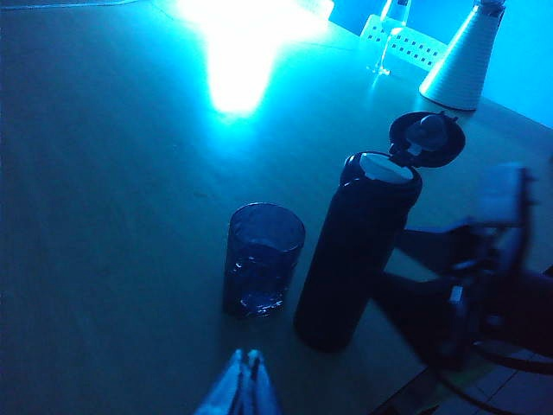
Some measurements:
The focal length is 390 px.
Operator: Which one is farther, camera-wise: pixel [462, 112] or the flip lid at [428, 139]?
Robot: Pixel [462, 112].
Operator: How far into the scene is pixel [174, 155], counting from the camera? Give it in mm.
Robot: About 655 millimetres.
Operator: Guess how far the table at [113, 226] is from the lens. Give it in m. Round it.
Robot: About 0.50 metres.
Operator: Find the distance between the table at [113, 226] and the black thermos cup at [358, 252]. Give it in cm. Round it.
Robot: About 33 centimetres.
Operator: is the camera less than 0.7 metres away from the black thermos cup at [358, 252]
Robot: Yes.
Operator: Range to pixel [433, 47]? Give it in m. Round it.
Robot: About 1.41 metres.
